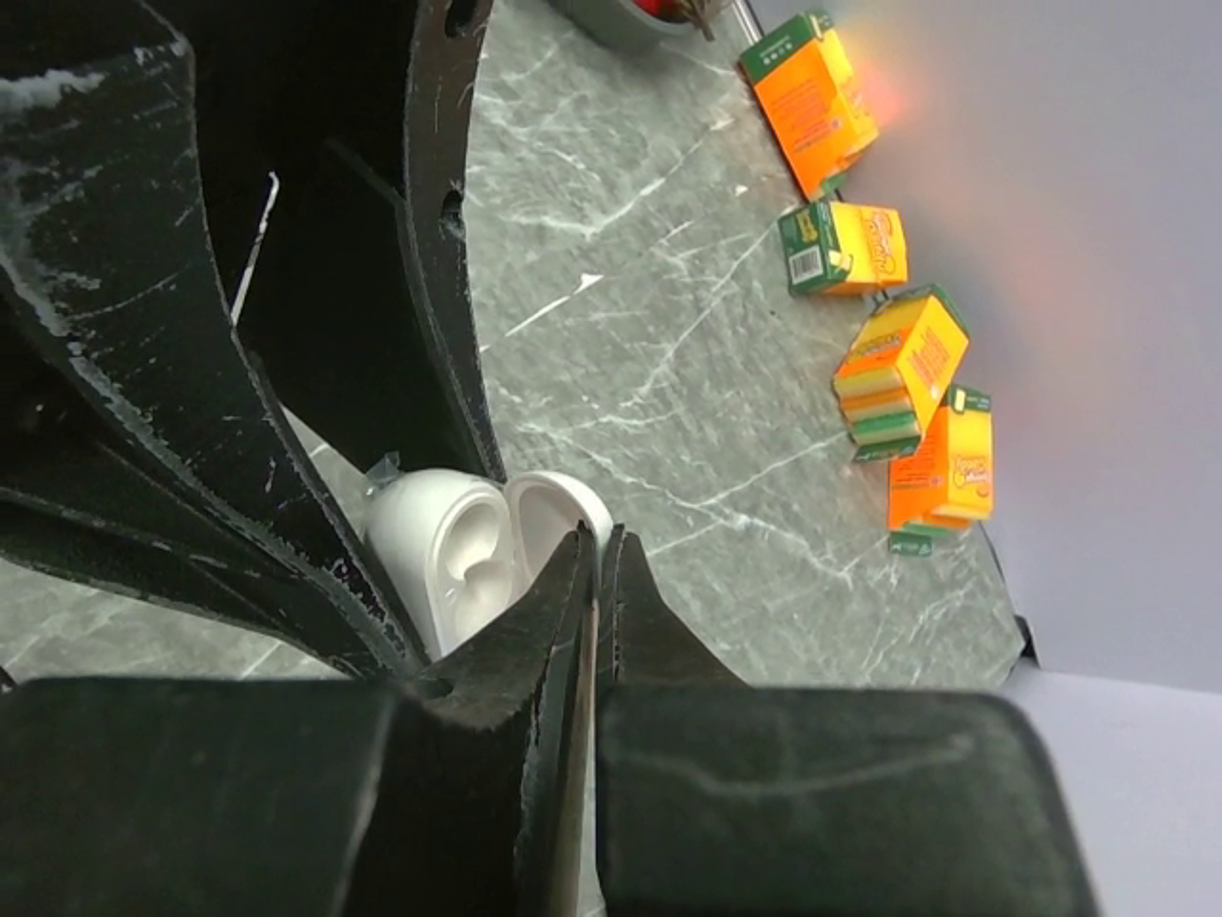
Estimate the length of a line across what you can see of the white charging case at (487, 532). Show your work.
True size ≈ 3.8 cm
Opposite edges: (393, 581), (581, 484)
Size in pixels = √((581 − 393)² + (581 − 484)²) = 212 px
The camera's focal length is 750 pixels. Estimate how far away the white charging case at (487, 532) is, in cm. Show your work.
Distance from the camera = focal length × true size ÷ size in pixels = 750 × 3.8 ÷ 212 = 13.4 cm
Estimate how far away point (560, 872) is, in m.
0.07
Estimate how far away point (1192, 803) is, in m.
0.66
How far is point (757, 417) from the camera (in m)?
0.66
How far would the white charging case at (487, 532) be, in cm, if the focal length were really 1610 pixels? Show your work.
Distance from the camera = focal length × true size ÷ size in pixels = 1610 × 3.8 ÷ 212 = 28.9 cm
